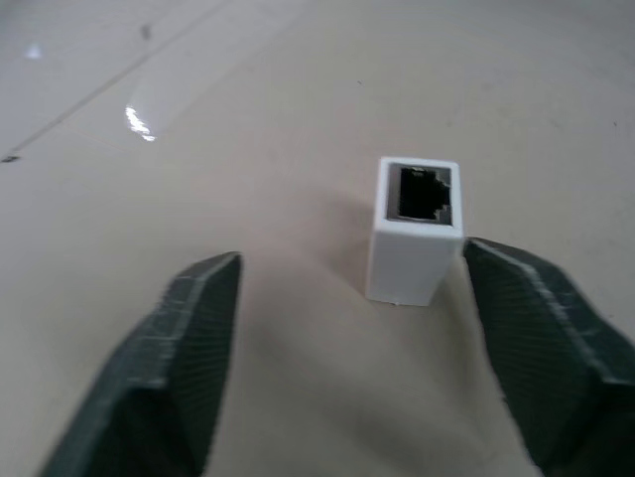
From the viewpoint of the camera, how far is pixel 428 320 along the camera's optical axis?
107 millimetres

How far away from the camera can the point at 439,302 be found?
0.361ft

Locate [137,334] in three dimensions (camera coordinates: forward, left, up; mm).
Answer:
(64, 30, -16)

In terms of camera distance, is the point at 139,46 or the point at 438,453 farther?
the point at 139,46

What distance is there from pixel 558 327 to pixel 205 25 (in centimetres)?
21.9

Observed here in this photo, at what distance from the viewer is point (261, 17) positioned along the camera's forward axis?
20.8 centimetres

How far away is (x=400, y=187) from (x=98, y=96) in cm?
16.2

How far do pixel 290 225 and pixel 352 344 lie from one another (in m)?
0.044

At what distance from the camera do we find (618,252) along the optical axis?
0.375 feet

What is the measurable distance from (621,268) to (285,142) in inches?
4.64

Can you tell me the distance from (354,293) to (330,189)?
40mm

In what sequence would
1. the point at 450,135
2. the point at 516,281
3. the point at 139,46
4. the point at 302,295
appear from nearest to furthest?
the point at 516,281, the point at 302,295, the point at 450,135, the point at 139,46

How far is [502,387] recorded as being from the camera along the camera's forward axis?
78 millimetres

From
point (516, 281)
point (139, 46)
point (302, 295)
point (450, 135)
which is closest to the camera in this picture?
point (516, 281)

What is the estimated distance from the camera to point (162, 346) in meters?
0.062

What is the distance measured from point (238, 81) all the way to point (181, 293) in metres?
0.136

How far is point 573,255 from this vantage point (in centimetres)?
11.4

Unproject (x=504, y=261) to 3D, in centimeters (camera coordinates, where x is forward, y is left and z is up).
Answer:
(8.3, -4.0, -0.5)

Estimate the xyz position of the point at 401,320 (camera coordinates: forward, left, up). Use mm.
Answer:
(108, -23, -22)

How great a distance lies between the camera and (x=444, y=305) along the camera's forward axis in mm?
109

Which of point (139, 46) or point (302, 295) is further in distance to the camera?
point (139, 46)

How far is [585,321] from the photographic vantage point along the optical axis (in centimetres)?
6.3
